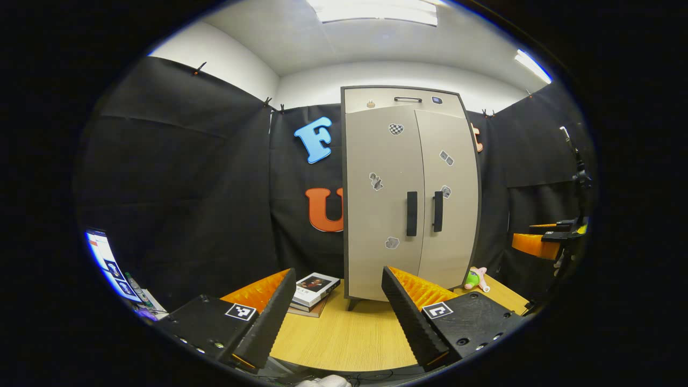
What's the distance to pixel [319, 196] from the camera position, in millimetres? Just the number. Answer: 1081
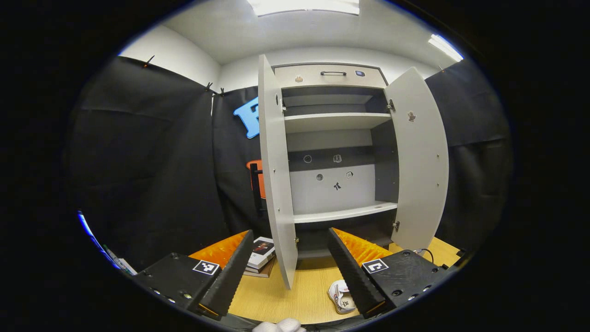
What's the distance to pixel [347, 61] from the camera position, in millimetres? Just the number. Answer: 1300
